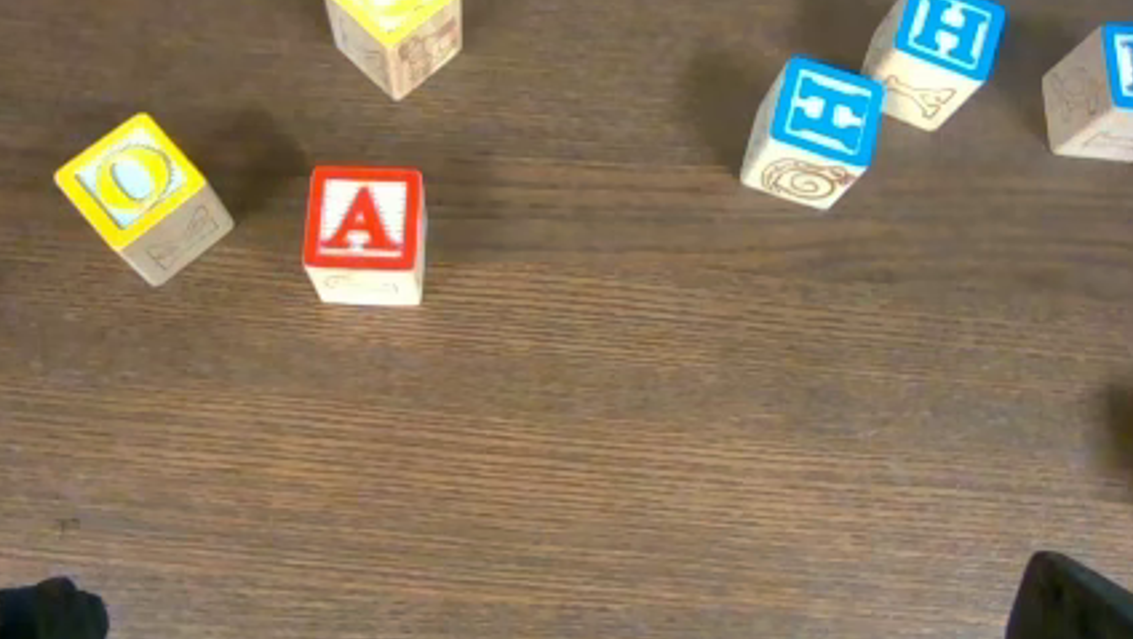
Edge to edge, the block @ column 134, row 183 spans 41mm.
From the viewpoint of this photo, the block @ column 134, row 183 is 235mm away.
